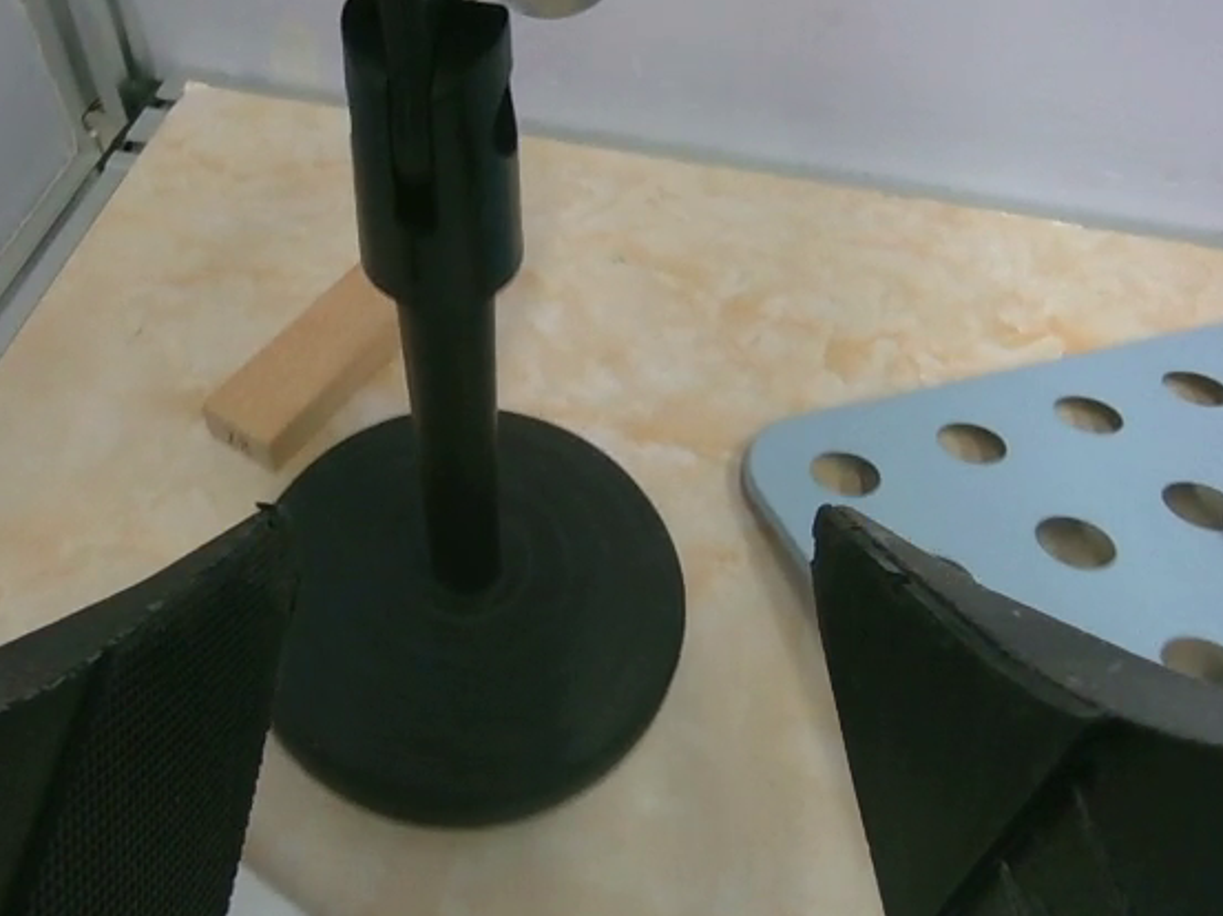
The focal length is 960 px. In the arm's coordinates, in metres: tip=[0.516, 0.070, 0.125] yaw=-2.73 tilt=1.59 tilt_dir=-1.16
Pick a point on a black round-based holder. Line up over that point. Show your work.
Black round-based holder: at (483, 640)
Where the gripper would land: (526, 754)
Offset right in the picture ≈ -0.010 m
Offset up in the picture ≈ 0.026 m
Picture right, in the arm's axes = (cos(yaw), sin(yaw)) = (cos(-2.73), sin(-2.73)) = (-0.916, -0.400)
Picture up, in the arm's axes = (-sin(yaw), cos(yaw)) = (0.400, -0.916)
Move = offset right · picture right + offset up · picture up = -0.010 · (-0.916, -0.400) + 0.026 · (0.400, -0.916) = (0.020, -0.020) m
Goal = tip + move = (0.516, 0.070) + (0.020, -0.020) = (0.536, 0.050) m
Length of the move = √(0.020² + (-0.020)²) = 0.028 m
Lined up before the move (within 0.02 m)? 0.028 ≥ 0.02, so no
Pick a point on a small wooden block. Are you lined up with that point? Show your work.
Small wooden block: at (301, 375)
Where the gripper would land: (526, 754)
Offset right in the picture ≈ -0.068 m
Offset up in the picture ≈ 0.111 m
Picture right, in the arm's axes = (cos(yaw), sin(yaw)) = (cos(-2.73), sin(-2.73)) = (-0.916, -0.400)
Picture up, in the arm's axes = (-sin(yaw), cos(yaw)) = (0.400, -0.916)
Move = offset right · picture right + offset up · picture up = -0.068 · (-0.916, -0.400) + 0.111 · (0.400, -0.916) = (0.107, -0.074) m
Goal = tip + move = (0.516, 0.070) + (0.107, -0.074) = (0.623, -0.004) m
Length of the move = √(0.107² + (-0.074)²) = 0.130 m
Lined up (within 0.02 m)? 0.130 ≥ 0.02, so no
